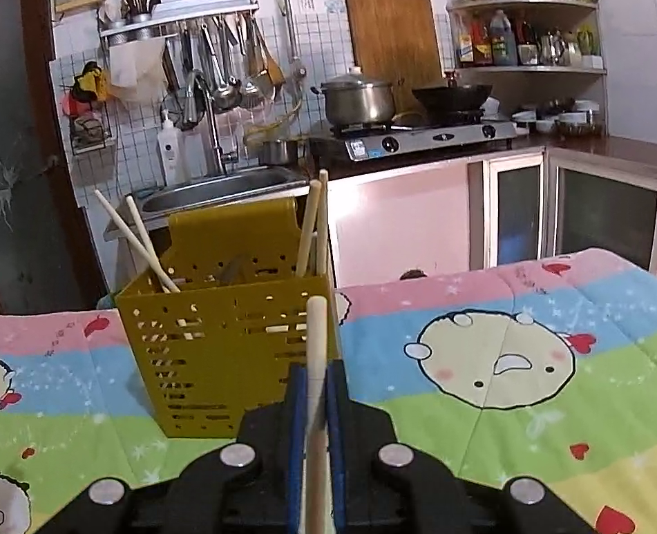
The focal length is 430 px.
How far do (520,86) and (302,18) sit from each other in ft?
3.805

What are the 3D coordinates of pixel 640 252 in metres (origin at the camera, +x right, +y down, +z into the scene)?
(1.044, -0.044, 1.142)

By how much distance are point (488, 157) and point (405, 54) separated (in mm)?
688

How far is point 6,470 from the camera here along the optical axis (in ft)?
0.857

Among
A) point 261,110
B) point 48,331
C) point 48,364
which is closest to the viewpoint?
point 48,364

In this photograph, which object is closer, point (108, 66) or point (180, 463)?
point (180, 463)

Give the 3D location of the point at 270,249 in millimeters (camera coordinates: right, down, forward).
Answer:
(-46, -14, 334)

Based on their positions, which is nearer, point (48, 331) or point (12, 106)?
point (48, 331)

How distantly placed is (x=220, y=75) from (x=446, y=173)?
0.873 m

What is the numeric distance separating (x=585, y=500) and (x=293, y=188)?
3.431 feet

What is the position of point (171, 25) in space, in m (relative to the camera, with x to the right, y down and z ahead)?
(-0.560, -0.874, 1.284)

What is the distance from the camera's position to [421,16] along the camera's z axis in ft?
5.460

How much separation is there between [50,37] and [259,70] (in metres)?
0.842

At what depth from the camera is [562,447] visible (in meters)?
0.241

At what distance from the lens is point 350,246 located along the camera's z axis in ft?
4.329

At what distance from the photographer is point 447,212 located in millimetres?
1429

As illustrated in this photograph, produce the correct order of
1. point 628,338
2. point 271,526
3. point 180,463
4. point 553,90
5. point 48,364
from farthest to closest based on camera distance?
1. point 553,90
2. point 48,364
3. point 628,338
4. point 180,463
5. point 271,526

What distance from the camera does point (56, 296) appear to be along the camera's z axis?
4.966ft

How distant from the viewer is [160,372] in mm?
292

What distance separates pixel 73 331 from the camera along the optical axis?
47.7 centimetres

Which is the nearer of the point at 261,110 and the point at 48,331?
the point at 48,331

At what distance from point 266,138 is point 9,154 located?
3.430 ft

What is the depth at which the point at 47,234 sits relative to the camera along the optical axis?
1.428 m
